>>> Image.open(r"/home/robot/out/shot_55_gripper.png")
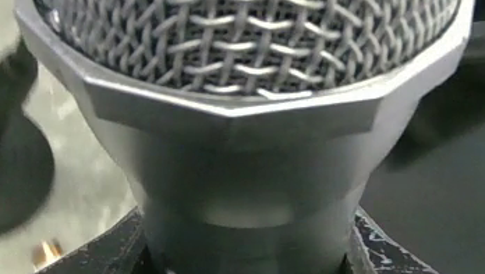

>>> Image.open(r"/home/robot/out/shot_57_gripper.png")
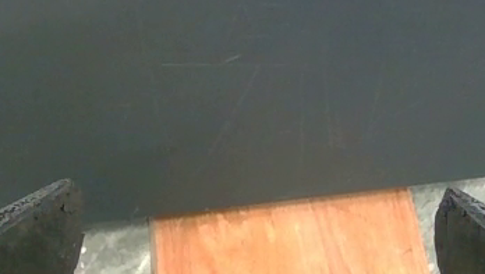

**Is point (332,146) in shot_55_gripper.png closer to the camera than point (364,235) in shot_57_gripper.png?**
Yes.

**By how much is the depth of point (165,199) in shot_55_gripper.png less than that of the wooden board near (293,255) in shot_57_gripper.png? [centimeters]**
35.9

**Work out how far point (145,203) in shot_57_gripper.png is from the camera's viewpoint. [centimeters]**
38.4

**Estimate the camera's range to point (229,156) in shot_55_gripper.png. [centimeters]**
6.8

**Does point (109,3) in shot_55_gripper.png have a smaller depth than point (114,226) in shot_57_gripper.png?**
Yes.

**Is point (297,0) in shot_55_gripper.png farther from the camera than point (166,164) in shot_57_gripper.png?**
No.

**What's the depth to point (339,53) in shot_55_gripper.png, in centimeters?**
6.3

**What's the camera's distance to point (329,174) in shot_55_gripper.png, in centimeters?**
7.3

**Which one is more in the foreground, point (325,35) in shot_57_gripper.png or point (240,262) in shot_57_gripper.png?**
point (325,35) in shot_57_gripper.png

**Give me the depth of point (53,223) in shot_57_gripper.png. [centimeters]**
13.2

